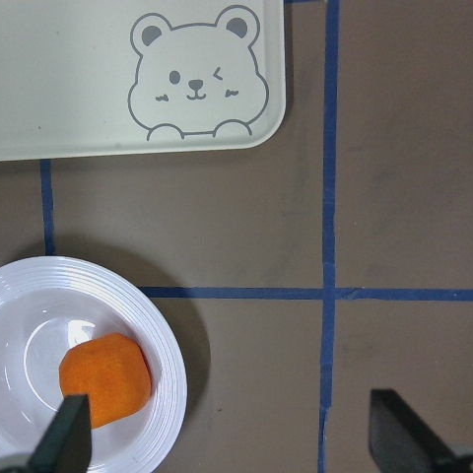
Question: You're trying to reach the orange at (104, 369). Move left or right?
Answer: Left.

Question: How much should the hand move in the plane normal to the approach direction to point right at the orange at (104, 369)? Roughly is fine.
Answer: Left 0.08 m and down 0.07 m.

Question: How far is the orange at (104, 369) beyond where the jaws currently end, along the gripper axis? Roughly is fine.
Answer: 0.20 m.

